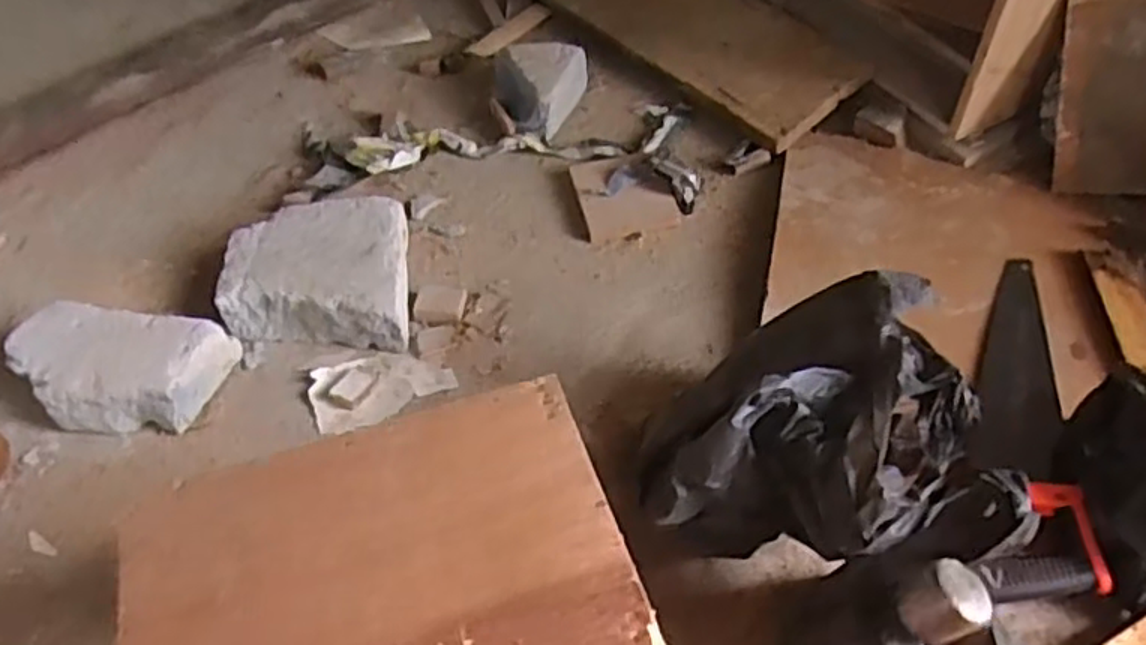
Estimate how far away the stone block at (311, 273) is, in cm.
99.9
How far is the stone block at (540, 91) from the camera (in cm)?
119.5
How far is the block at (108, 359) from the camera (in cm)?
91.4
